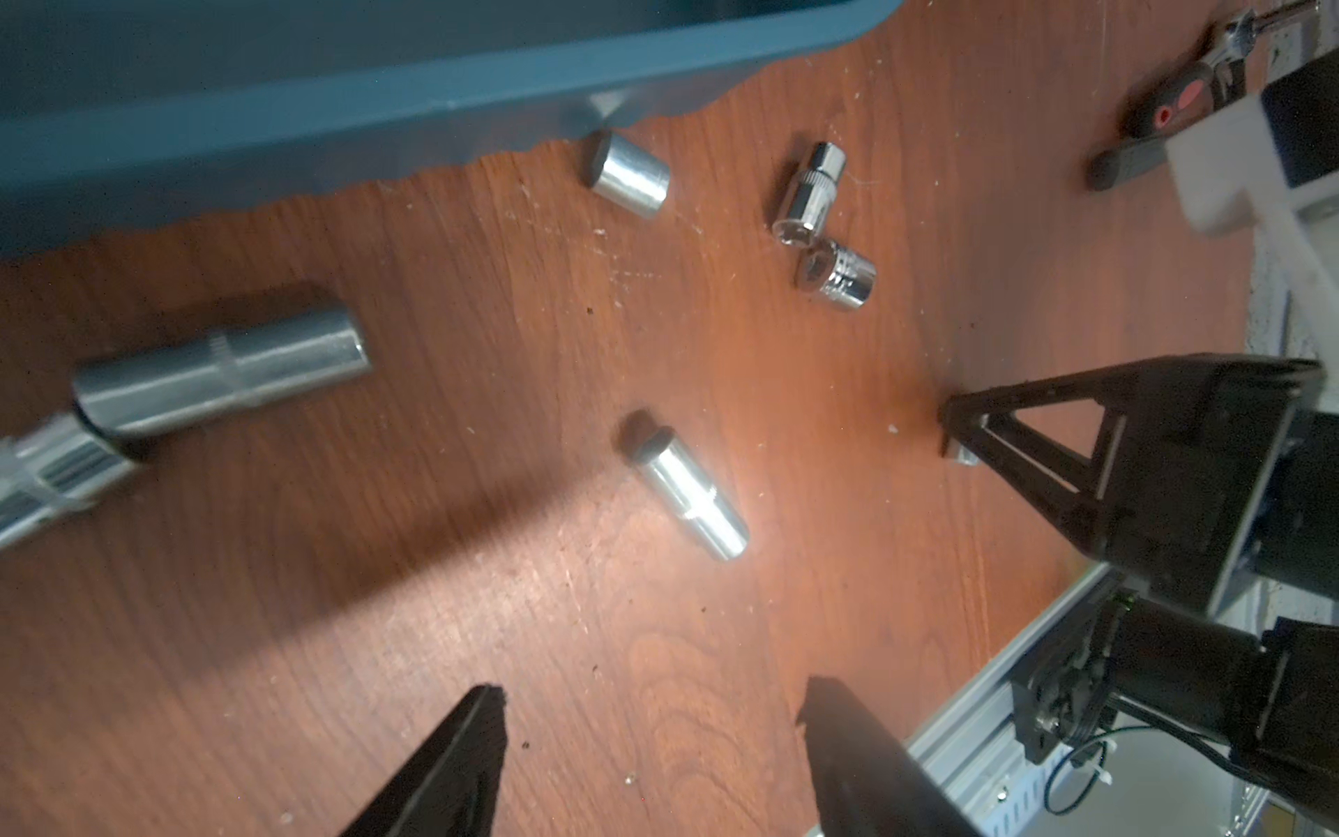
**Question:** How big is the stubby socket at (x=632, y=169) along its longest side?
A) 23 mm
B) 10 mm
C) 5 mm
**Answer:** A) 23 mm

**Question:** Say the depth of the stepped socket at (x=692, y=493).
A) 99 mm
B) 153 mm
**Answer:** B) 153 mm

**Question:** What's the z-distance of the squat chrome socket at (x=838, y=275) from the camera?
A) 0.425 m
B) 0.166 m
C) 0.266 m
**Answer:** B) 0.166 m

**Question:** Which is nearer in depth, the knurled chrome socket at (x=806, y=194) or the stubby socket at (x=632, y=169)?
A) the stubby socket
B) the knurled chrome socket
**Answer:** A) the stubby socket

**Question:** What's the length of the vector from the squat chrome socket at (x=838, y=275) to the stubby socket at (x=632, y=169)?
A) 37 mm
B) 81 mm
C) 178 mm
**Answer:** B) 81 mm

